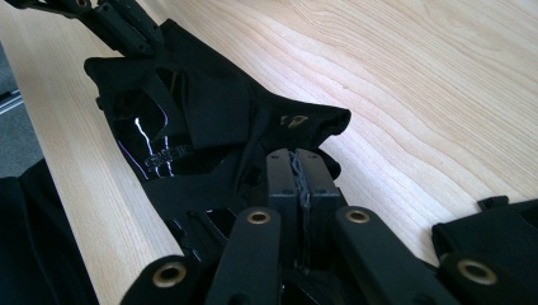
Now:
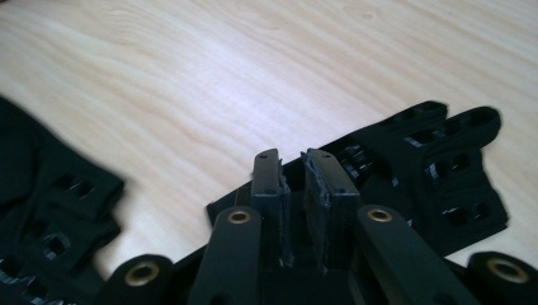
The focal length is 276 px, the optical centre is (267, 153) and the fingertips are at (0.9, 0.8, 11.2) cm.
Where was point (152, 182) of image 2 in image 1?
[365, 185]
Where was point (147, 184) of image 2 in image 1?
[360, 186]
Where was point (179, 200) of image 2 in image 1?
[393, 210]
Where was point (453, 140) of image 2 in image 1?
out of view
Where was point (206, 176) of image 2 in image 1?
[423, 191]
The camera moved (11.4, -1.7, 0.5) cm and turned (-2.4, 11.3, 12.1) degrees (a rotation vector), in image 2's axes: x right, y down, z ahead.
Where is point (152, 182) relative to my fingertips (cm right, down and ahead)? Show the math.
Match in image 1: (365, 185)
Lens distortion: small
Corrected for the turn = (365, 185) rotated by (2.4, -11.3, -12.1) degrees = (310, 158)
Disparity in x = 310 − 152 = 158 px
Pixels from centre = 310 − 267 = 43 px
Depth = (focal length × move right − pixels from centre × move ahead) / disparity = (276 × 11.4 − 43 × 0.5) / 158 = (3146.4 − 21.5) / 158 = 3124.9 / 158 = 19.8 cm
Right of the camera = (x − centre x) × depth / focal length = (152 − 267) × 19.8 / 276 = -8.2 cm
Down from the camera = (y − centre y) × depth / focal length = (182 − 153) × 19.8 / 276 = 2.1 cm
From the fingertips = (right, down, depth) − fingertips = (-8.2, 2.1, 19.8) − (0.9, 0.8, 11.2) = (-9.1, 1.3, 8.6) cm
Between the fingers? no
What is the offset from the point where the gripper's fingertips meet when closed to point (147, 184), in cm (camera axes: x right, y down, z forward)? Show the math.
Match in image 1: (360, 186)
Lens distortion: small
Corrected for the turn = (360, 186) rotated by (2.4, -11.3, -12.1) degrees = (306, 159)
Disparity in x = 306 − 147 = 159 px
Pixels from centre = 306 − 267 = 39 px
Depth = (focal length × move right − pixels from centre × move ahead) / disparity = (276 × 11.4 − 39 × 0.5) / 159 = (3146.4 − 19.5) / 159 = 3126.9 / 159 = 19.7 cm
Right of the camera = (x − centre x) × depth / focal length = (147 − 267) × 19.7 / 276 = -8.6 cm
Down from the camera = (y − centre y) × depth / focal length = (184 − 153) × 19.7 / 276 = 2.2 cm
From the fingertips = (right, down, depth) − fingertips = (-8.6, 2.2, 19.7) − (0.9, 0.8, 11.2) = (-9.5, 1.4, 8.5) cm
Between the fingers? no
